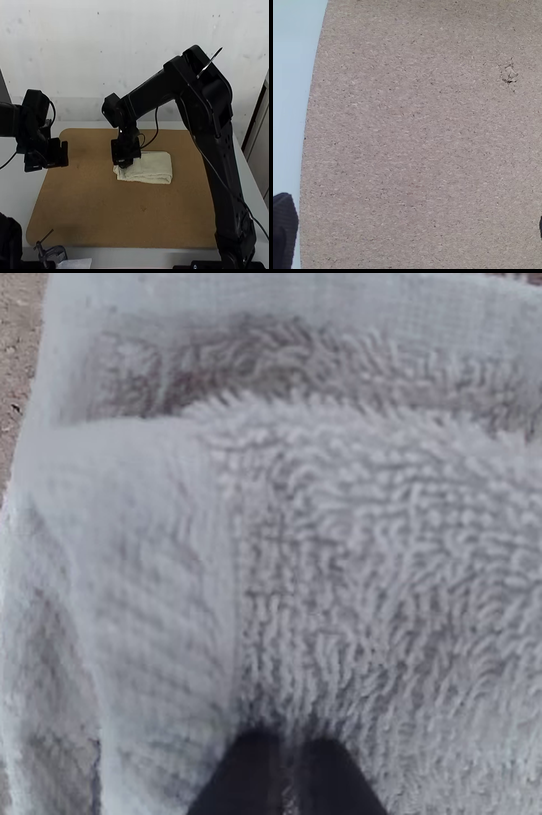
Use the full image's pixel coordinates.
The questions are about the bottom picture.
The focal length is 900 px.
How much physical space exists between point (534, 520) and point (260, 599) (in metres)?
0.032

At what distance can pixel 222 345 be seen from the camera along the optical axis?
0.339ft

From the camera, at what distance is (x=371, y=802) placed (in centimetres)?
7.4

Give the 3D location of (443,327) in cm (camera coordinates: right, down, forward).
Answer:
(2.0, -2.6, 10.2)

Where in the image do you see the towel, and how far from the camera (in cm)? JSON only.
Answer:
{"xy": [423, 551], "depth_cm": 9.7}

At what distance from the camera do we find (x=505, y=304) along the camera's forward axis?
0.331ft

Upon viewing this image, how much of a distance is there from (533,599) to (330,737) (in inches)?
1.13

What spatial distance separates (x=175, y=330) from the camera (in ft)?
0.337

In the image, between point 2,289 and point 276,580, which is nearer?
point 276,580

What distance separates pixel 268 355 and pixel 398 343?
15mm

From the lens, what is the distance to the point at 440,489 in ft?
0.319

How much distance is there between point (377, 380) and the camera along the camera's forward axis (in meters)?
0.104

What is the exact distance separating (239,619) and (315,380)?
30mm

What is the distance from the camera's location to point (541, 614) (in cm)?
10.1

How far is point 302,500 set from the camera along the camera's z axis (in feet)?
0.313

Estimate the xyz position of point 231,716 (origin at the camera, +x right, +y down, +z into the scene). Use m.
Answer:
(-0.004, 0.019, 0.098)
